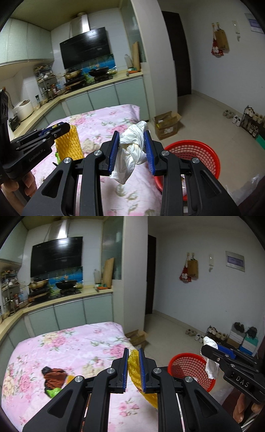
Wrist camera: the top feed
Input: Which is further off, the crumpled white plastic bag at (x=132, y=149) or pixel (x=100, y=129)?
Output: That would be pixel (x=100, y=129).
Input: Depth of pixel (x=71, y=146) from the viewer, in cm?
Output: It's roughly 15.1 centimetres from the lens.
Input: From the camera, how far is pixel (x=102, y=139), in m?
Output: Approximately 0.375 metres.
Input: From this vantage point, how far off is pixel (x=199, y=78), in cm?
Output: It's 181.5 centimetres away.
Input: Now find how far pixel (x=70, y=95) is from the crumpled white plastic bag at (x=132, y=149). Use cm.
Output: Estimated: 136.3 centimetres.
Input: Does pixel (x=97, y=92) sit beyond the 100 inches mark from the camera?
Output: No.
